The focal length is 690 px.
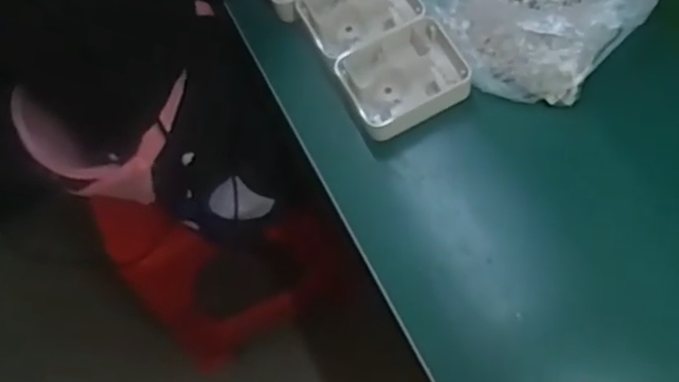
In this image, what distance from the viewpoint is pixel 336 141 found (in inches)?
29.98

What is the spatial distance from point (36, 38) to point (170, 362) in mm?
892

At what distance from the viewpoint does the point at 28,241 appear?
1486 mm

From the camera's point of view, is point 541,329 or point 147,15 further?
point 147,15

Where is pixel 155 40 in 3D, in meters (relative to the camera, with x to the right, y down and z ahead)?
(-0.193, -0.165, 0.785)

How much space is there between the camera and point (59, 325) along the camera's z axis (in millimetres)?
1470

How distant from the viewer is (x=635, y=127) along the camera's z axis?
2.275ft

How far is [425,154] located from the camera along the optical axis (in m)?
0.745

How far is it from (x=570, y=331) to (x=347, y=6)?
43.6 cm

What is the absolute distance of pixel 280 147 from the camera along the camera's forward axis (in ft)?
3.131

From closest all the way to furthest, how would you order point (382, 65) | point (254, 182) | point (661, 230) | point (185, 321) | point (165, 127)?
point (661, 230) → point (382, 65) → point (165, 127) → point (254, 182) → point (185, 321)

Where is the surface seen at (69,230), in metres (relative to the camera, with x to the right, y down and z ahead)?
(-0.514, 0.072, 1.495)

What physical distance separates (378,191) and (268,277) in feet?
1.732

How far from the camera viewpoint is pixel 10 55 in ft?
2.606

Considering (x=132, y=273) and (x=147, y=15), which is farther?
(x=132, y=273)

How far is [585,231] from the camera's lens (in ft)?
2.300

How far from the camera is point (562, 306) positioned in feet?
2.286

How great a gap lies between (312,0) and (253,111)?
0.632 feet

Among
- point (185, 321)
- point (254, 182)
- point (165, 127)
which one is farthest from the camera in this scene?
point (185, 321)

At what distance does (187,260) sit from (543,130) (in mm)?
597

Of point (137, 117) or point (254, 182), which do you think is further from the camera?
point (254, 182)

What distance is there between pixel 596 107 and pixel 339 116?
0.281 m

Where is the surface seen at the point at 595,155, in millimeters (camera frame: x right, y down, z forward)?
(274, -37, 705)
